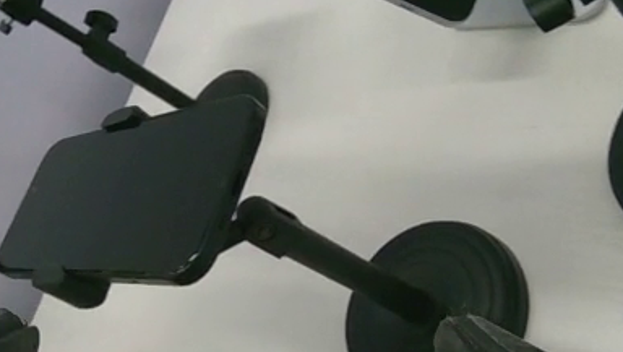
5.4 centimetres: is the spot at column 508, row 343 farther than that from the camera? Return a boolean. true
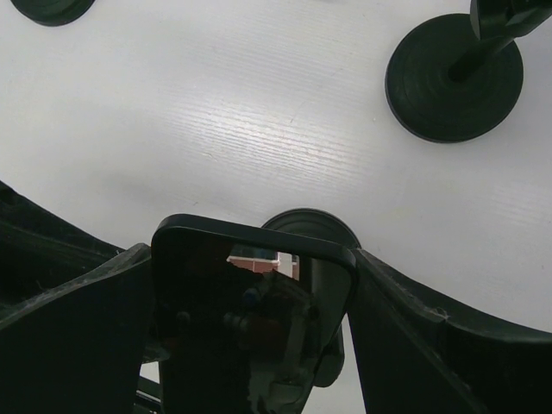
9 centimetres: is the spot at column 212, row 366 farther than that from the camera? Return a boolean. true
